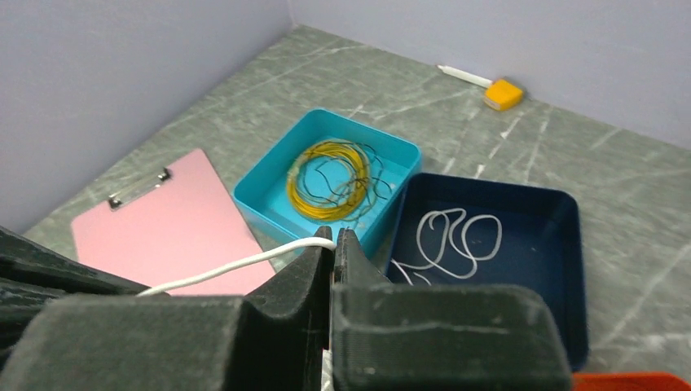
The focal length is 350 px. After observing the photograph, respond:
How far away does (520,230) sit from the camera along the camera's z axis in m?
0.418

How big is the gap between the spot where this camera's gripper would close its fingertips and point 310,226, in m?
0.318

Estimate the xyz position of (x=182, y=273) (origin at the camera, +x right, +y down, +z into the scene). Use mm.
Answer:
(-217, 101, 449)

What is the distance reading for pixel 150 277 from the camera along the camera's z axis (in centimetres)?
45.2

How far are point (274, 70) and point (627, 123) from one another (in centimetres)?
58.3

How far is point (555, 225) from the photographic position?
0.411 m

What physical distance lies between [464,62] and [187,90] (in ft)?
1.646

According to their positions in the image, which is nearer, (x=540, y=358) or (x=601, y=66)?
(x=540, y=358)

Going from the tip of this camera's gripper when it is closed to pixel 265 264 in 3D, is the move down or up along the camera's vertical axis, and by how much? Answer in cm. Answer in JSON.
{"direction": "down", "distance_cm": 6.9}

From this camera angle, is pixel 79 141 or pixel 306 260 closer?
pixel 306 260

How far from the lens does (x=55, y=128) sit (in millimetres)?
518

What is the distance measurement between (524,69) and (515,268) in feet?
1.015

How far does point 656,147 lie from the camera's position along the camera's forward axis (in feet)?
1.514

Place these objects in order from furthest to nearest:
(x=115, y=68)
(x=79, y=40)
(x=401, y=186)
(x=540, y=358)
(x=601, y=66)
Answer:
(x=115, y=68)
(x=79, y=40)
(x=601, y=66)
(x=401, y=186)
(x=540, y=358)

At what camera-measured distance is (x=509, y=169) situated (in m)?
0.474

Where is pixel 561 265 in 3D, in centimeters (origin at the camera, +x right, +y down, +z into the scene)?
(23.0, 7.9, 38.6)

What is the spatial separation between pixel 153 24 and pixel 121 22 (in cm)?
4.8

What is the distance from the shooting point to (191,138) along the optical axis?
602 mm

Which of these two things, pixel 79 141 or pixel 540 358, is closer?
pixel 540 358

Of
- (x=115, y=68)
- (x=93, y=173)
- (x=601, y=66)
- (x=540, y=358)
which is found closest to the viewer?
(x=540, y=358)

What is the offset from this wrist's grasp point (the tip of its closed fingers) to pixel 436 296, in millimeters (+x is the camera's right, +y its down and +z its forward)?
(14, -9, -116)

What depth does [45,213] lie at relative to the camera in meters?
0.553

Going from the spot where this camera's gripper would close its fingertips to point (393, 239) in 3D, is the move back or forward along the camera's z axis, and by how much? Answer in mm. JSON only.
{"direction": "forward", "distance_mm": 228}

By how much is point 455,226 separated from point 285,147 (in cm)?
25.2

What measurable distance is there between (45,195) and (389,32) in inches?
24.73

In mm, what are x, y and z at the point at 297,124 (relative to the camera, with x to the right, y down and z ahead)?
(-76, -98, 499)

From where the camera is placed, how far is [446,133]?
20.71 inches
